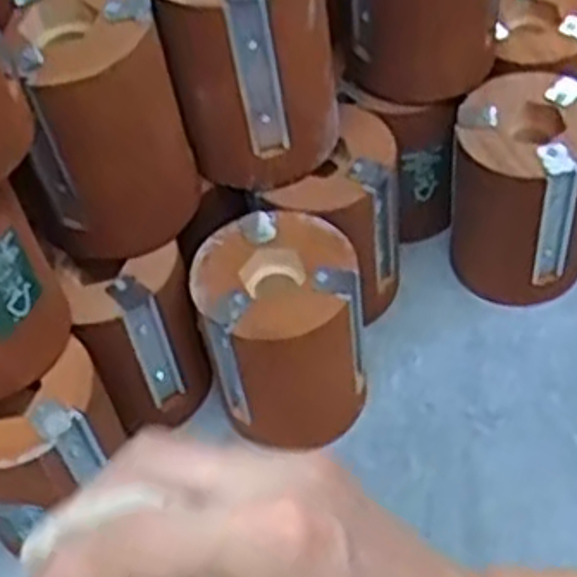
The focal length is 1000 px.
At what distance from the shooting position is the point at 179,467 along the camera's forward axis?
0.963ft

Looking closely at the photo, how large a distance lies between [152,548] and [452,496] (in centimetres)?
25.2

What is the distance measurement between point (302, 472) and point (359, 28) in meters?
0.302

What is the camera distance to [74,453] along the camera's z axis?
440 millimetres

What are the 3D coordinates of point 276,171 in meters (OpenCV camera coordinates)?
(-0.005, -0.055, 0.498)

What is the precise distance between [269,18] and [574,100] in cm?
17.6

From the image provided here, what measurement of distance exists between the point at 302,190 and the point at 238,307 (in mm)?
85

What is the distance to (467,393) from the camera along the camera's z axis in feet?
1.750

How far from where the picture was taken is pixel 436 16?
49.9 cm

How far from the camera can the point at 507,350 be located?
1.806 feet

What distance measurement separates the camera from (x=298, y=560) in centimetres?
26.6

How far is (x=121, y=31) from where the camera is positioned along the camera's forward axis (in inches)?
16.70

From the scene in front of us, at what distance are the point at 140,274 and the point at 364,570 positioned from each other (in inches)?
9.44

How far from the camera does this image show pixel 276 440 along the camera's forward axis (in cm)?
51.7

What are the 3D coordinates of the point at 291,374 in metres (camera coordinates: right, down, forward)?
(0.002, 0.042, 0.479)

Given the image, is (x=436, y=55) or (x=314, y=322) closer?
(x=314, y=322)

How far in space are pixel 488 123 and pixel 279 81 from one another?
0.393 feet

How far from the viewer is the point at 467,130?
0.517m

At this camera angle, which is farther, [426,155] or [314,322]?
[426,155]

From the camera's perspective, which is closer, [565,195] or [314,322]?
[314,322]

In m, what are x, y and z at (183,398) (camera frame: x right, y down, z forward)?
(-0.055, 0.059, 0.529)
